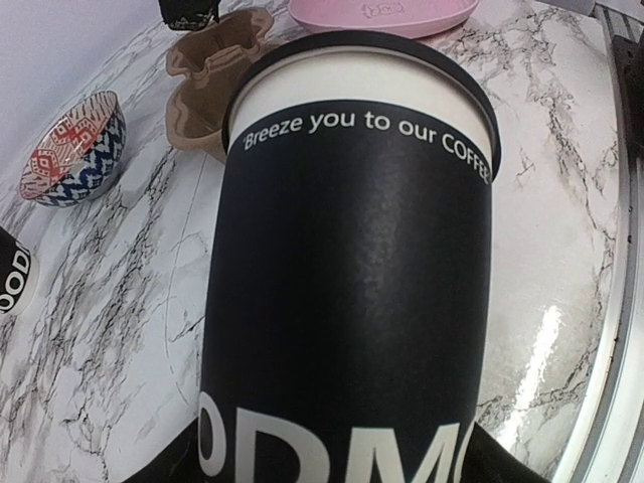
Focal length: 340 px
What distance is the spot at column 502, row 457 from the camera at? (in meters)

Around 0.060 meters.

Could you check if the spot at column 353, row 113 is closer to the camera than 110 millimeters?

Yep

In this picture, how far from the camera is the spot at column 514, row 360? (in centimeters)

I'd say 13.3 centimeters.

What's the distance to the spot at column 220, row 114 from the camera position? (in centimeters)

Close to 24.3 centimeters.

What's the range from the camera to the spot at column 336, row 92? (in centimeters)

I'd say 6.3 centimeters.

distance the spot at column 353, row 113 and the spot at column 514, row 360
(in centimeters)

The distance is about 13.2 centimeters.

